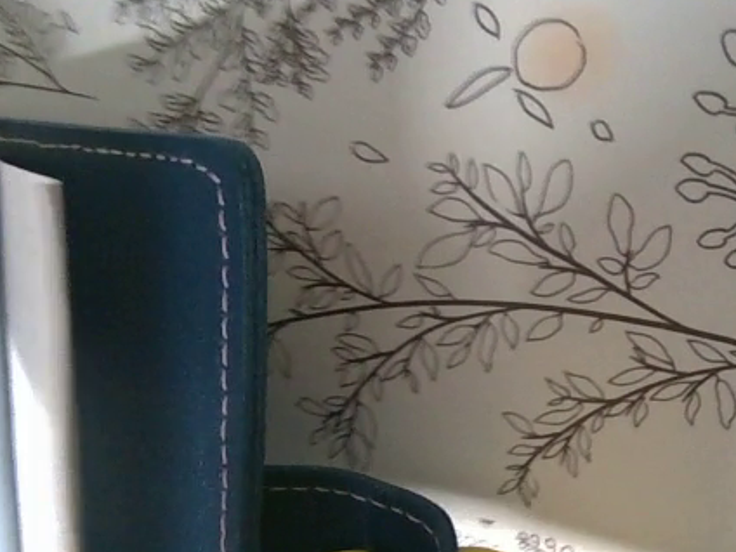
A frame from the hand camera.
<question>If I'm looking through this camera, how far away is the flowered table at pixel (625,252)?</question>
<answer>89 mm.</answer>
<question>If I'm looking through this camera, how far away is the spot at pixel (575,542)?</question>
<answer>99 mm.</answer>
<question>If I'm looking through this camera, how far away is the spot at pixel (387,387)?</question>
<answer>106 mm.</answer>
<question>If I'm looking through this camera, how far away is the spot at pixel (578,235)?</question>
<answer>91 mm.</answer>
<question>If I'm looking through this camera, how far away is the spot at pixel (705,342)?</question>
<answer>87 mm.</answer>
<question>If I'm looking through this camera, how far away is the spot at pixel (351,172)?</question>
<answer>101 mm.</answer>
